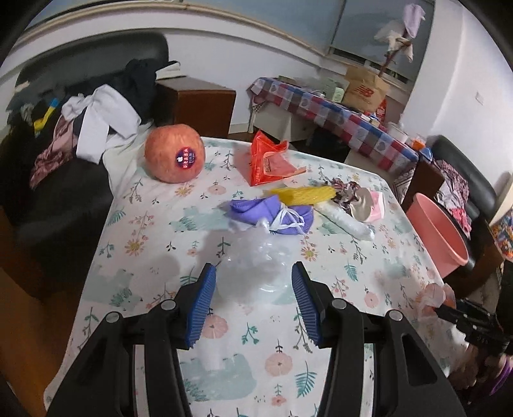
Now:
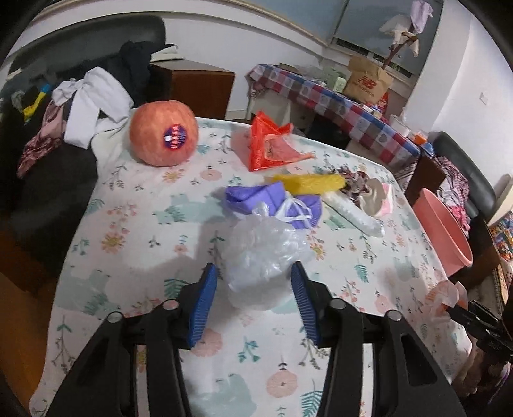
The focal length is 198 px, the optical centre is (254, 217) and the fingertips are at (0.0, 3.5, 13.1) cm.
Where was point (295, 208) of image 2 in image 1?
[289, 217]
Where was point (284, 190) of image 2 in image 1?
[279, 201]
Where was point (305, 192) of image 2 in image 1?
[298, 203]
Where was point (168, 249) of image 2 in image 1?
[183, 252]
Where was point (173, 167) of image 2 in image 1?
[184, 183]
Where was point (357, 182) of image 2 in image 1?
[347, 192]
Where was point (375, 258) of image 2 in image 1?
[365, 259]
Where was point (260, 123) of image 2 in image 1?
[259, 142]
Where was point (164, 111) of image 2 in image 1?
[176, 135]
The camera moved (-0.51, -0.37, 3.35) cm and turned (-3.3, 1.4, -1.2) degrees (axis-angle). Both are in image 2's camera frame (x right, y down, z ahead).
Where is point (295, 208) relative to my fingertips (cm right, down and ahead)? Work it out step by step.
Match in image 1: (289, 217)
Lens distortion: small
Corrected for the turn = (289, 217) rotated by (3.3, -1.4, 1.2) degrees = (284, 206)
Shift in x = 284 - 295 = -11 px
Pixels from centre = 284 - 254 = 30 px
Depth = (focal length × move right - pixels from centre × move ahead) / shift = (198 × (-0.51) - 30 × 3.35) / (-11) = (-100.98 - 100.5) / (-11) = -201.48 / (-11) = 18.3 cm
Right of the camera = (x - centre x) × depth / focal length = (295 - 254) × 18.3 / 198 = 3.8 cm
Down from the camera = (y - centre y) × depth / focal length = (208 - 217) × 18.3 / 198 = -0.8 cm
Offset = (right, down, depth) - fingertips = (3.8, -0.8, 18.3) - (0.0, 3.5, 13.1) = (3.8, -4.3, 5.2) cm
Would the fingertips close on that exact spot? no
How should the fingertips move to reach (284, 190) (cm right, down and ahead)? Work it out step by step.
Match in image 1: (279, 201)
Lens distortion: small
Corrected for the turn = (279, 201) rotated by (3.3, -1.4, 1.2) degrees = (275, 190)
Shift in x = 275 - 284 = -9 px, too small to triangulate
Estimated depth ≈ 18.4 cm
Right of the camera = (x - centre x) × depth / focal length = (284 - 254) × 18.4 / 198 = 2.8 cm
Down from the camera = (y - centre y) × depth / focal length = (190 - 217) × 18.4 / 198 = -2.5 cm
Offset = (right, down, depth) - fingertips = (2.8, -2.5, 18.4) - (0.0, 3.5, 13.1) = (2.8, -6.0, 5.3) cm
Would the fingertips close on that exact spot? no
